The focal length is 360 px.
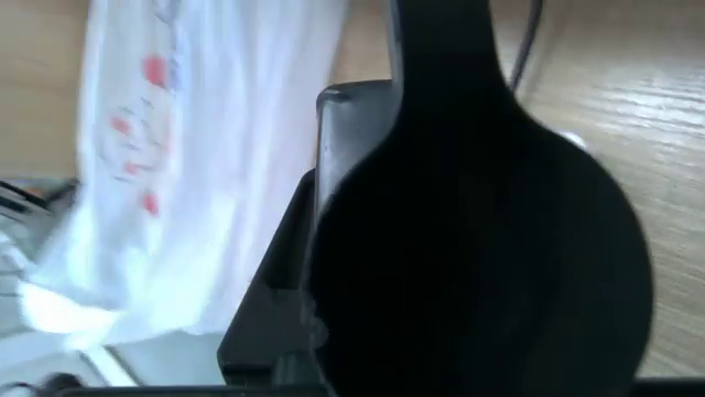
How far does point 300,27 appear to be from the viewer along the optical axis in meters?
0.248

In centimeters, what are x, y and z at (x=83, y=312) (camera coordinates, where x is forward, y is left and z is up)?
(25.3, 18.9, -8.2)

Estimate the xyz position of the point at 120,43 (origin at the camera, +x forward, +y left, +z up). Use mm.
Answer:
(288, 185, 122)

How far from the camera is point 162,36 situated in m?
0.293

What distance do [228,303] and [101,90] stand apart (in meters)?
0.199

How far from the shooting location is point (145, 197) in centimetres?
31.6

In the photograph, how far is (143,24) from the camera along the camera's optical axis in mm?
290

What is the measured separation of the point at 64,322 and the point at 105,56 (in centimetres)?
20.2

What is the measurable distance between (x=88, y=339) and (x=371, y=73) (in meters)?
0.271

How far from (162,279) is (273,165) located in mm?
116

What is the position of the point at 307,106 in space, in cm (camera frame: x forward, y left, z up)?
(26.3, 3.2, 6.5)

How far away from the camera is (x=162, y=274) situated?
0.261 m

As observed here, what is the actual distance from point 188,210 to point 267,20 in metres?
0.140

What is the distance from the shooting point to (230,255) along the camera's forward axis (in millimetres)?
276

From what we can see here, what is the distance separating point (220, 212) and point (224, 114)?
0.072 metres

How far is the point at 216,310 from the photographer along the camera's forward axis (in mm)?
283

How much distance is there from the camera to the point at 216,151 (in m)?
0.253

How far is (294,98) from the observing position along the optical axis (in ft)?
0.851
